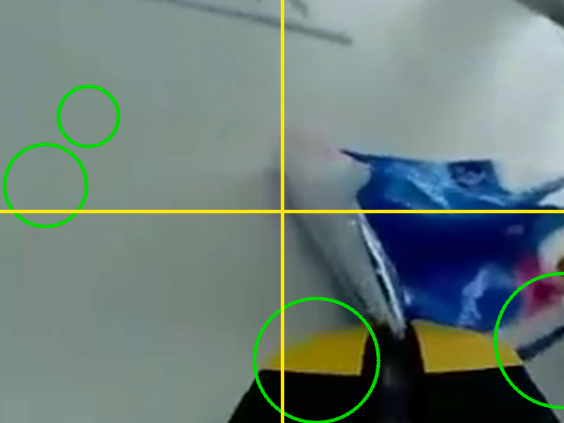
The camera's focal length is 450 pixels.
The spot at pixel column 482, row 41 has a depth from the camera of forty-seven centimetres.
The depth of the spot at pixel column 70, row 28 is nineteen centimetres.
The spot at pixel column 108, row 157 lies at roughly fifteen centimetres from the camera.
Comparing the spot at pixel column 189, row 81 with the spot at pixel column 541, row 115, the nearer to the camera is the spot at pixel column 189, row 81.
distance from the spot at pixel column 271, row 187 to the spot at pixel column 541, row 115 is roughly thirty-three centimetres
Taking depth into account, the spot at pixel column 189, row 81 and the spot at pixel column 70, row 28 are seven centimetres apart.
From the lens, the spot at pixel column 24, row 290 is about eleven centimetres away.
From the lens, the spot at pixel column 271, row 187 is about eighteen centimetres away.
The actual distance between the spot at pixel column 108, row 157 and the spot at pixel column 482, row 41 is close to forty-eight centimetres.
